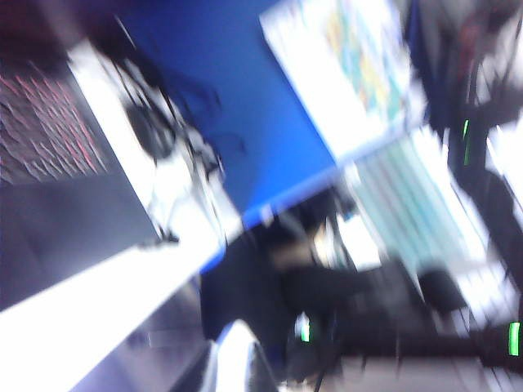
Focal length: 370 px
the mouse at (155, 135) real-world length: 8.7 centimeters
